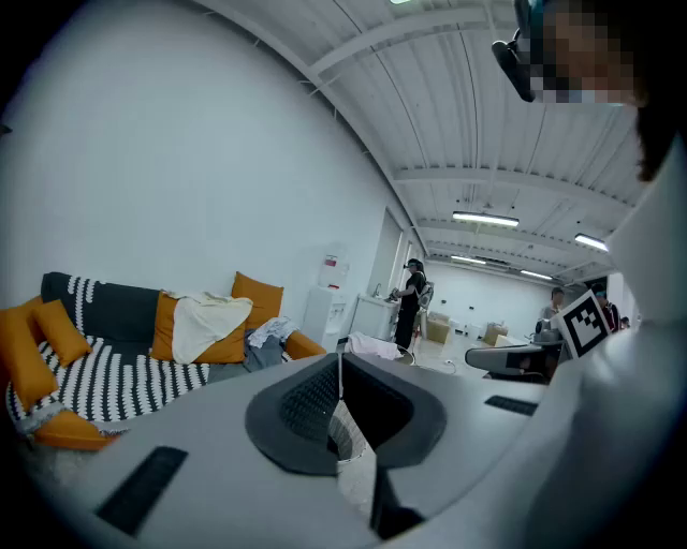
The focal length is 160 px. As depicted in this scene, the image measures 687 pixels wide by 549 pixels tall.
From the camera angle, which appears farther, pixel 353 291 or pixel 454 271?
pixel 454 271

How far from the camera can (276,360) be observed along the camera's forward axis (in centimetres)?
84.3

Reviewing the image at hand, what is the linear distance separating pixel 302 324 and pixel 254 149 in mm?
1591

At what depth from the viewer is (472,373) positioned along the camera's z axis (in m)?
1.889

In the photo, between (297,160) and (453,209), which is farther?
(453,209)

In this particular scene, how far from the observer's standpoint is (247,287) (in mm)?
1021

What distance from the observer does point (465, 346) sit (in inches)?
131.42

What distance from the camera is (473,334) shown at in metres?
4.062

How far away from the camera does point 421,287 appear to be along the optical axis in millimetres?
2270

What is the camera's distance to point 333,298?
1444 millimetres

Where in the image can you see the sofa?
(160, 342)

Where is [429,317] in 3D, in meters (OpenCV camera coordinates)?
(2.447, 1.162, 3.917)

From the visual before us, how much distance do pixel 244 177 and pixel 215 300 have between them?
84.2cm

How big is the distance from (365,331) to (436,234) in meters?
3.720

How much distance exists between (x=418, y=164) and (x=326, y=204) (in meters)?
1.710

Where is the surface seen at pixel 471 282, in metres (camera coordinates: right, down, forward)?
(4.310, 0.260, 4.370)

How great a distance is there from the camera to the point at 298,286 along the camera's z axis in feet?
4.945

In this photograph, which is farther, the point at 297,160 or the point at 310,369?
the point at 297,160
